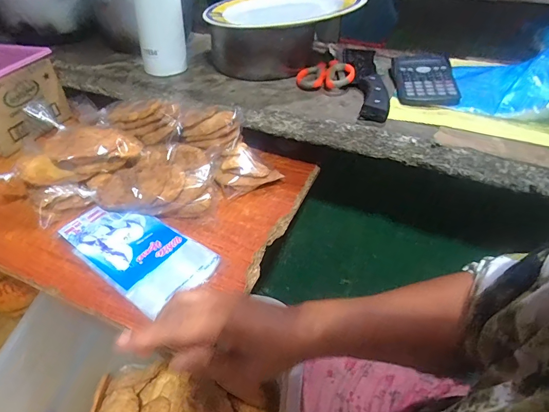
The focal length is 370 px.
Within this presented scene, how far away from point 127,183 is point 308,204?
0.368 metres

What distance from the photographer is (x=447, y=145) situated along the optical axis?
18.09 inches

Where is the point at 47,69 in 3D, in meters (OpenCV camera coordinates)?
(-0.400, -0.238, 0.634)

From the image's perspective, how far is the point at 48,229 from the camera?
0.464 meters

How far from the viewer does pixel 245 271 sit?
1.411 ft

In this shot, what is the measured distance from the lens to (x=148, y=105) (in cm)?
50.6

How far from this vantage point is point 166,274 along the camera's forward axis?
404 mm

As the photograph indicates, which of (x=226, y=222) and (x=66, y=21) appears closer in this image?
(x=226, y=222)

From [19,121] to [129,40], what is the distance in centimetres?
23.5

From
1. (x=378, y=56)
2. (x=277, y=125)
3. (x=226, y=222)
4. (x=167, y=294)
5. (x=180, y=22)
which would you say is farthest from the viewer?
(x=378, y=56)

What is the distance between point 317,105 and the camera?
1.752 feet

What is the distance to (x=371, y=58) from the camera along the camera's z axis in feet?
2.194

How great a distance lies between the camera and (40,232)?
464mm

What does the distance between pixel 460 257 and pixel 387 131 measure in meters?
0.348

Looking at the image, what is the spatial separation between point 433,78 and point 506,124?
122 millimetres

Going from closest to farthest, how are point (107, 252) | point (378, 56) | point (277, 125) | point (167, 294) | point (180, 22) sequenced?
1. point (167, 294)
2. point (107, 252)
3. point (277, 125)
4. point (180, 22)
5. point (378, 56)

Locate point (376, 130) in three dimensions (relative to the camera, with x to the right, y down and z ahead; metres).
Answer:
(0.126, -0.093, 0.486)

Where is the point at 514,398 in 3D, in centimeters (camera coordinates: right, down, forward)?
(14.9, 12.1, 24.2)

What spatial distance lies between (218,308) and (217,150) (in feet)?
0.925

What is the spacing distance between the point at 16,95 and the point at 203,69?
0.310 metres

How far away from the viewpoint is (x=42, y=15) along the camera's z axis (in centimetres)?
68.9

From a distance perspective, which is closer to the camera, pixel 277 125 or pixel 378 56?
pixel 277 125
